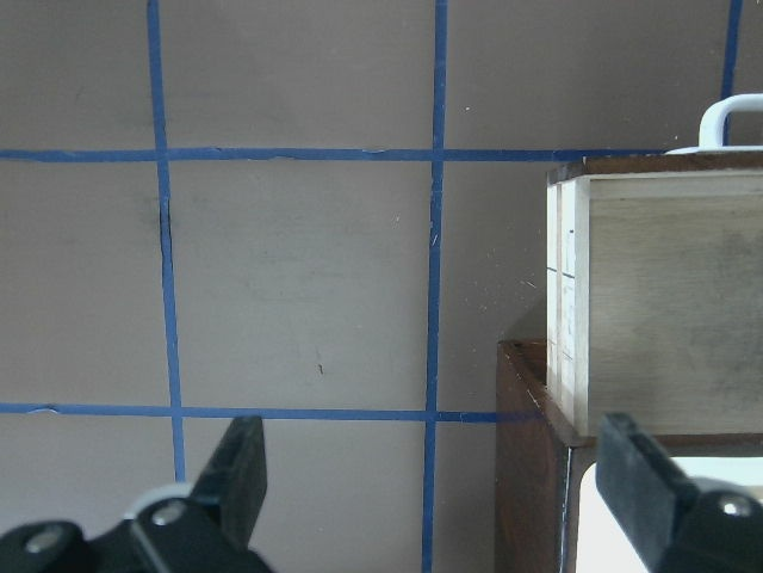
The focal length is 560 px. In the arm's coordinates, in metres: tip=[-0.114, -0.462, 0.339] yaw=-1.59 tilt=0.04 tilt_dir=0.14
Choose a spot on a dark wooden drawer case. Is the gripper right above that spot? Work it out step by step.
Dark wooden drawer case: at (525, 453)
Spot straight below the gripper: (415, 268)
Error right in the picture ≈ 0.072 m
Error up in the picture ≈ -0.115 m
Picture right, in the arm's axes = (cos(yaw), sin(yaw)) = (cos(-1.59), sin(-1.59)) = (-0.019, -1.000)
Picture up, in the arm's axes = (-sin(yaw), cos(yaw)) = (1.000, -0.019)
Move = error right × picture right + error up × picture up = 0.072 × (-0.019, -1.000) + (-0.115) × (1.000, -0.019) = (-0.116, -0.070) m
Target = tip + move = (-0.114, -0.462) + (-0.116, -0.070) = (-0.230, -0.532) m
Distance to move = √((-0.116)² + (-0.070)²) = 0.135 m
Lined up (within 0.02 m)? 0.135 ≥ 0.02, so no
